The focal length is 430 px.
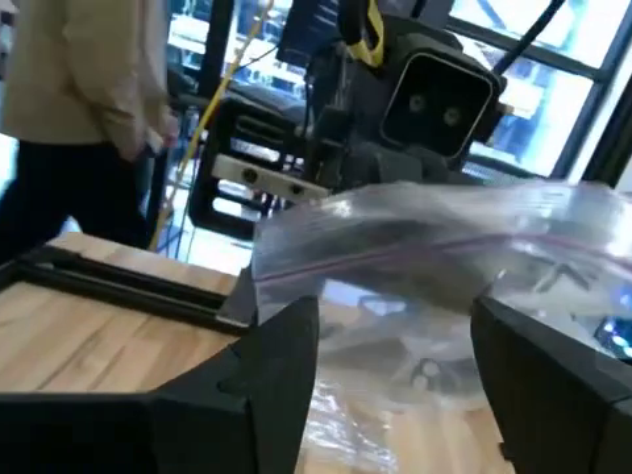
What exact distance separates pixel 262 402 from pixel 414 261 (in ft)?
0.235

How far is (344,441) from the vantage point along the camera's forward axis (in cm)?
50.5

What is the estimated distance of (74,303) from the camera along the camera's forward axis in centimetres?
62.2

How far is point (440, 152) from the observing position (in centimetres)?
21.1

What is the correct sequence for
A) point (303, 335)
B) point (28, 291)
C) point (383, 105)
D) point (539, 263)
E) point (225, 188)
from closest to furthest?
point (303, 335) < point (539, 263) < point (225, 188) < point (383, 105) < point (28, 291)

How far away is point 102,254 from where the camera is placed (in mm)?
747

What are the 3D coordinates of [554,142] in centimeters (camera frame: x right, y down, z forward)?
(177.4, -70.1, 302.0)

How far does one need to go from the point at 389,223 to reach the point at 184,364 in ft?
1.667

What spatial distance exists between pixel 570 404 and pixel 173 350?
584mm

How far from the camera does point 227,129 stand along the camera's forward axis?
0.626 ft

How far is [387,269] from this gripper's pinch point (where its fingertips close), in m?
0.019

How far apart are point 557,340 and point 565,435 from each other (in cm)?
1.8

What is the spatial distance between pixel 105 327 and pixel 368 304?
56.0 centimetres

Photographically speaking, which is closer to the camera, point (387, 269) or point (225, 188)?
point (387, 269)

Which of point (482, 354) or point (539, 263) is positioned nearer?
point (482, 354)

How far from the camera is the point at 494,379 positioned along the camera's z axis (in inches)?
3.31

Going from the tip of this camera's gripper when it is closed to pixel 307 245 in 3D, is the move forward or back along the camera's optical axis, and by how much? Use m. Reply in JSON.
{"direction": "forward", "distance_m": 0.024}

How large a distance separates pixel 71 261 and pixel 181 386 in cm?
72.5

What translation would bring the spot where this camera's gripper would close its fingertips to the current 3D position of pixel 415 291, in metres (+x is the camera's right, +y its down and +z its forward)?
(0.011, -0.004, 0.017)

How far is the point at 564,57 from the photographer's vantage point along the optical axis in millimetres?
2965

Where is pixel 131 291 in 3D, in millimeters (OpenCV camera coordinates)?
(-277, 82, 662)

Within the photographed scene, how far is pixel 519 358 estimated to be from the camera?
7.4 centimetres

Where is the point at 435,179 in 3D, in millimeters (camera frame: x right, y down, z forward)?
(54, -26, 188)

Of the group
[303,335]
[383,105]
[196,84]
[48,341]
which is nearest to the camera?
[303,335]

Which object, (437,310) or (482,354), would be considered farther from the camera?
(437,310)

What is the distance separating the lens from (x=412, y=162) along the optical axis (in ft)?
0.621

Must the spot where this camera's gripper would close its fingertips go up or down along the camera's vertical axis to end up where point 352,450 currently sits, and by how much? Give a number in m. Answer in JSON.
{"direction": "down", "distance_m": 0.232}
